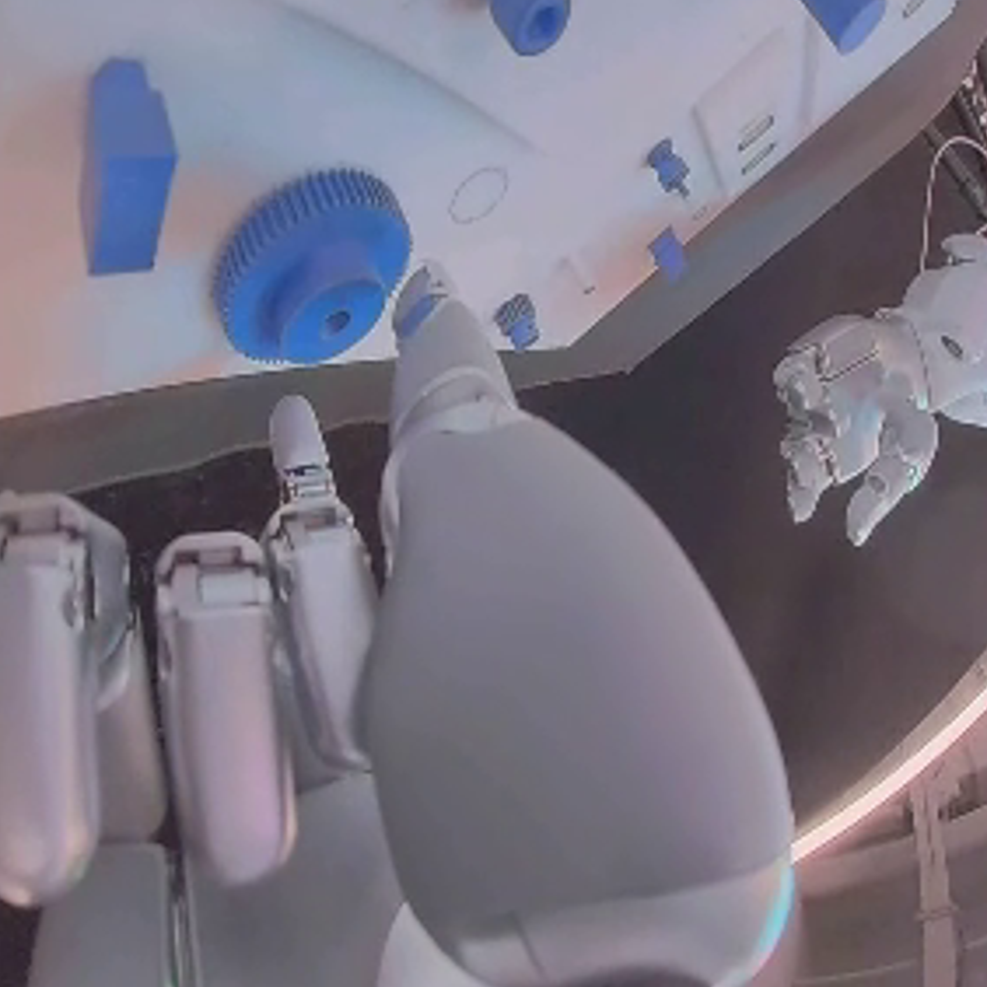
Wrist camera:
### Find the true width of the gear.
about 0.055 metres

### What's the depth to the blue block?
about 0.055 metres

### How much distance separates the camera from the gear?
about 0.113 metres

